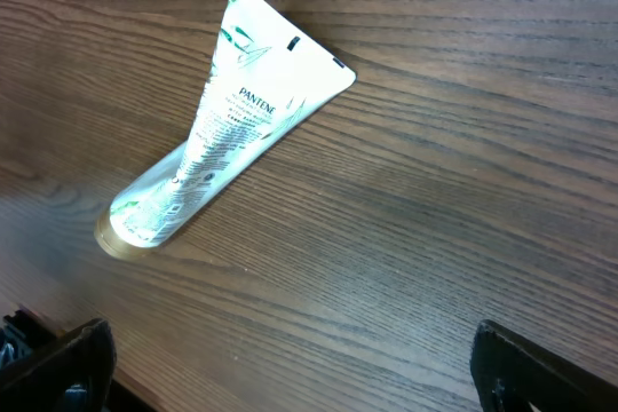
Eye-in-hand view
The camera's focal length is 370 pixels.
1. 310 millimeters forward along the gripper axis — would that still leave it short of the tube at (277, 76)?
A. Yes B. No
B
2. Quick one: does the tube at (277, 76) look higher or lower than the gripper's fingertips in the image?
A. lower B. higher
B
